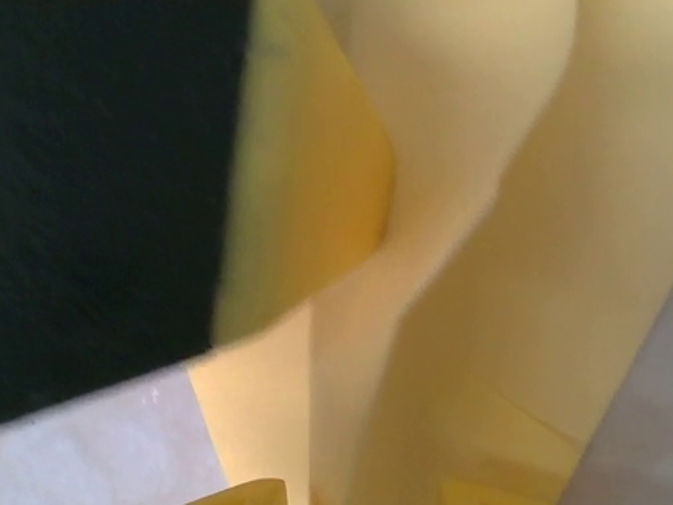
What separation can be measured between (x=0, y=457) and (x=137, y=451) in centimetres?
4.3

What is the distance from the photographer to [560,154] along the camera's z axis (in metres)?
0.093

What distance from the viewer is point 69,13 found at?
0.144 ft

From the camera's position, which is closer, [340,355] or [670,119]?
[670,119]

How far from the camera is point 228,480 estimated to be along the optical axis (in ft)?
0.400

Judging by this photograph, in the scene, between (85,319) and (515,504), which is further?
(515,504)

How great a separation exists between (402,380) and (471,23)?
58mm

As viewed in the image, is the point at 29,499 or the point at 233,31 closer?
the point at 233,31

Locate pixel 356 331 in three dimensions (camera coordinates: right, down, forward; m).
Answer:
(0.003, 0.014, 0.108)

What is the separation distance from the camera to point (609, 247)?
91mm

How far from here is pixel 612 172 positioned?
0.295ft

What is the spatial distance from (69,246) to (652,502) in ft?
0.287

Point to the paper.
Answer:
(648, 121)

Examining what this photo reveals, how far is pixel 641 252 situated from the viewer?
8.9 cm

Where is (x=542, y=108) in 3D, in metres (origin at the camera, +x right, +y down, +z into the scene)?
(0.031, -0.021, 0.093)

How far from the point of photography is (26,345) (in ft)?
0.148

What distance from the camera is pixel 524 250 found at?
3.76 inches
